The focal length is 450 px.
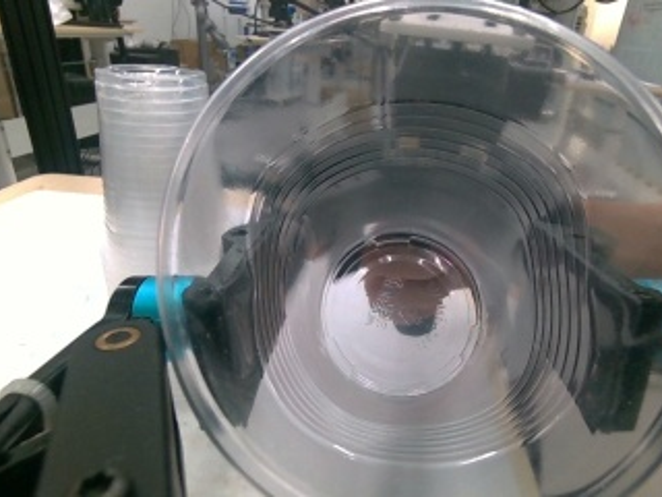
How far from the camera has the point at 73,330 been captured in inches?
12.94

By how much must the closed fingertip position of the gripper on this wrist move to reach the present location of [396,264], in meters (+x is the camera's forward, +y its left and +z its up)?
(0.010, 0.000, 0.003)

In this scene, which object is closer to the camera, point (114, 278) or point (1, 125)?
point (114, 278)

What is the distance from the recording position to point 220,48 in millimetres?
3347

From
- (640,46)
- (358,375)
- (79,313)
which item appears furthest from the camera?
(640,46)

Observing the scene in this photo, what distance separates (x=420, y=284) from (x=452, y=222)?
21 millimetres

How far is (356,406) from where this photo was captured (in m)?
0.104

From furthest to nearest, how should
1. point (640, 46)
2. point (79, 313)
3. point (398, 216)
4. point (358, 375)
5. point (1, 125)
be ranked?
point (640, 46), point (1, 125), point (79, 313), point (398, 216), point (358, 375)

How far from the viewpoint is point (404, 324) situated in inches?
4.41

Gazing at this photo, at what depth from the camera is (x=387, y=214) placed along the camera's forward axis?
13.0 cm

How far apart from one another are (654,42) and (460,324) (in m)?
5.147

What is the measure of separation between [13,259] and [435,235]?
42.1cm

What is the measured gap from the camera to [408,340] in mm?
110

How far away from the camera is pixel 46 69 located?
43.75 inches

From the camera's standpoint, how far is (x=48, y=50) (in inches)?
43.39

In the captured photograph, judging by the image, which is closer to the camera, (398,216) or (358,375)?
(358,375)

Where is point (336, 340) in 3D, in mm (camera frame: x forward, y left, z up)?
(114, -2, -23)

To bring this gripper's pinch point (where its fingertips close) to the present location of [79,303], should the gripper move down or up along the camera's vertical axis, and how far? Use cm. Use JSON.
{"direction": "down", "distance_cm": 3.5}

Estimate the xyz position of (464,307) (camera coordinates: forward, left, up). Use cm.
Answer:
(11.2, -3.4, -1.5)

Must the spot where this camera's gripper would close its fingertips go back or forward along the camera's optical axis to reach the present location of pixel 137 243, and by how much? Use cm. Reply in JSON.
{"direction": "forward", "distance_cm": 11.1}

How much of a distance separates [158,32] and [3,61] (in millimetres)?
1673

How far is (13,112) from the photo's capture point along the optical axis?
1816 millimetres

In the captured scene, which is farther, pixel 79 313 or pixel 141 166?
pixel 79 313

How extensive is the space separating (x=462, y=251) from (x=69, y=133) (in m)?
1.324

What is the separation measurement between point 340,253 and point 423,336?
0.109 ft

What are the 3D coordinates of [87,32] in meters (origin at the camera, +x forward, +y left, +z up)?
(2.149, 1.121, 1.001)

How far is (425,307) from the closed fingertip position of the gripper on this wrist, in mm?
10
